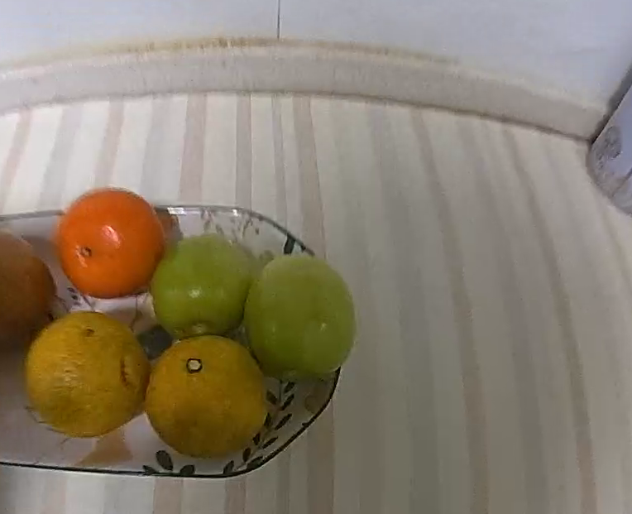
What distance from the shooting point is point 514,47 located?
386 millimetres

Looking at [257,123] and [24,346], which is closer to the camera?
[24,346]

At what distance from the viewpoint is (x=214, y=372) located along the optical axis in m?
0.217

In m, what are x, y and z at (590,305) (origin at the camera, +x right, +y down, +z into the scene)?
(0.211, 0.022, 0.351)

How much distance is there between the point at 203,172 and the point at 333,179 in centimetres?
9.2

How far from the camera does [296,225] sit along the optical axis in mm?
343

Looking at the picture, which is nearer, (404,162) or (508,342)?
(508,342)

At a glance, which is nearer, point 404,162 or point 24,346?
point 24,346

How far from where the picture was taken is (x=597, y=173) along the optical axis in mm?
420

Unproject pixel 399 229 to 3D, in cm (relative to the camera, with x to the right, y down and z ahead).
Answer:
(5.8, -2.0, 35.4)

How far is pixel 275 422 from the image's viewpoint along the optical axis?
246 mm

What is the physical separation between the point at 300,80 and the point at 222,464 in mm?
304

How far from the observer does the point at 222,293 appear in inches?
9.84

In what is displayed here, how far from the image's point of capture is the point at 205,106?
397mm

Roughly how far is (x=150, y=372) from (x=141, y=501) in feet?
0.246

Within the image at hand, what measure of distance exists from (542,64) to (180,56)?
30.0 cm

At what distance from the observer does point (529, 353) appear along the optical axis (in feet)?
1.050
